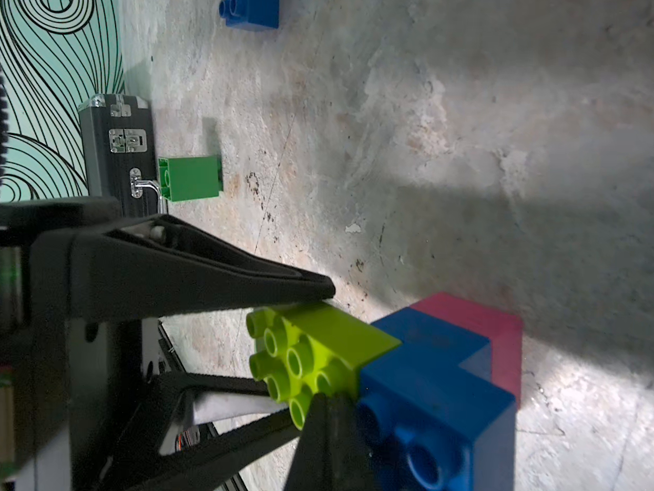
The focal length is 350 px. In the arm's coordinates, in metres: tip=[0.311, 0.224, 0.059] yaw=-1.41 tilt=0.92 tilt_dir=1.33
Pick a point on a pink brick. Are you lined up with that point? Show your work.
Pink brick: at (476, 323)
Going straight down, the gripper lands at: (453, 337)
Error right in the picture ≈ 0.014 m
Error up in the picture ≈ 0.014 m
Picture right, in the arm's axes = (cos(yaw), sin(yaw)) = (cos(-1.41), sin(-1.41)) = (0.160, -0.987)
Picture up, in the arm's axes = (-sin(yaw), cos(yaw)) = (0.987, 0.160)
Move = error right * picture right + error up * picture up = 0.014 * (0.160, -0.987) + 0.014 * (0.987, 0.160) = (0.016, -0.012) m
Target = tip + move = (0.311, 0.224) + (0.016, -0.012) = (0.327, 0.212) m
Length of the move = sqrt(0.016^2 + (-0.012)^2) = 0.02000 m
Lined up (within 0.02 m)? 0.02000 >= 0.02, so no
